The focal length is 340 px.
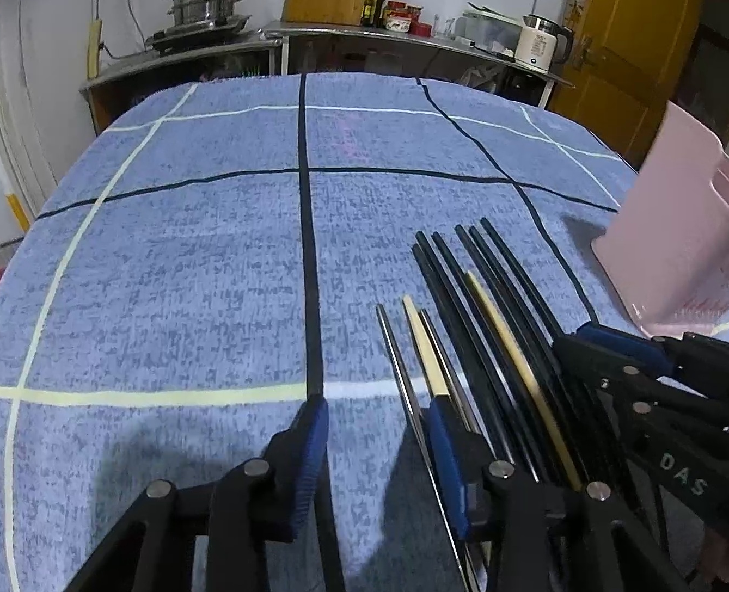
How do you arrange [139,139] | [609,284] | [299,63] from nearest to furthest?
[609,284] < [139,139] < [299,63]

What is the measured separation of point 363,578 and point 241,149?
11.16 inches

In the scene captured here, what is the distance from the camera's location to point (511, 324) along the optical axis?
15.8cm

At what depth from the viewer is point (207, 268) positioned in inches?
6.25

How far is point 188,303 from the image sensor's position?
144 mm

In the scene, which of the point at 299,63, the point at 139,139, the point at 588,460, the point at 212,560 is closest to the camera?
the point at 212,560

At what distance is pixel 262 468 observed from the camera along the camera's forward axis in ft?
0.248

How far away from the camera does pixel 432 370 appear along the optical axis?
0.451ft

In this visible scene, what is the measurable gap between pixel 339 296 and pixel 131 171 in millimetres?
219

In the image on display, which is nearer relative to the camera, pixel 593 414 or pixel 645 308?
pixel 593 414

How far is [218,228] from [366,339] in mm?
108

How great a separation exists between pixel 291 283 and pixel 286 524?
0.377 ft

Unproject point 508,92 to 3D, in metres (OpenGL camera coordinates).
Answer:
(0.685, 1.006, -1.305)

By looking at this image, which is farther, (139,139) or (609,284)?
(139,139)

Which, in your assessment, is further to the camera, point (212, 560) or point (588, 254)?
point (588, 254)

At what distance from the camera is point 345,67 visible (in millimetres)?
1183

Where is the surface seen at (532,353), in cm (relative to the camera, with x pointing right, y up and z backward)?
(8.2, -2.8, -14.8)

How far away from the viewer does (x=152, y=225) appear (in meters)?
0.176

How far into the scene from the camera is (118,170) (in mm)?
217

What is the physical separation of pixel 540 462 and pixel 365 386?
8.3 centimetres

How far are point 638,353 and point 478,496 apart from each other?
11.9 cm

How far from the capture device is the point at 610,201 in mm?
285

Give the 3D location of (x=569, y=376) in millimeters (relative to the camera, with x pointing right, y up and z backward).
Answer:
(102, -39, -142)
